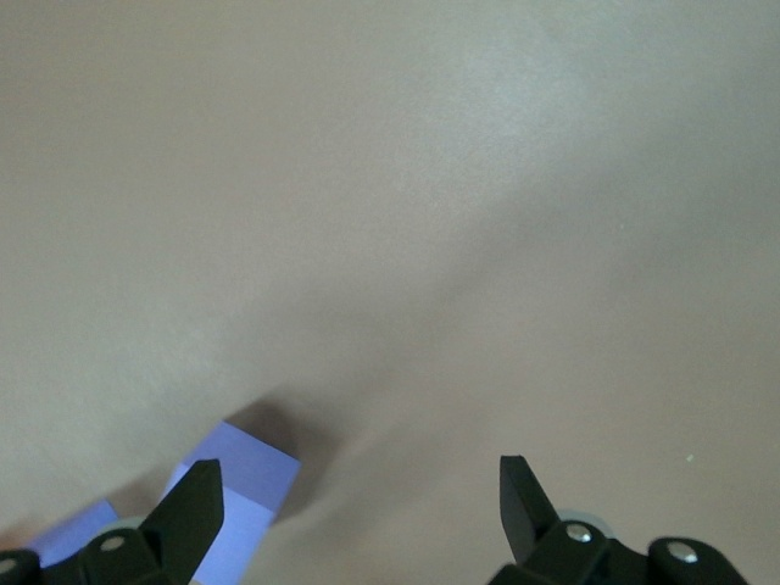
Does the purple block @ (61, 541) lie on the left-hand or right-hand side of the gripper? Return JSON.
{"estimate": "left"}
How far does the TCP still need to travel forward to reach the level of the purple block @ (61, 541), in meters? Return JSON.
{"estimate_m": 0.113}
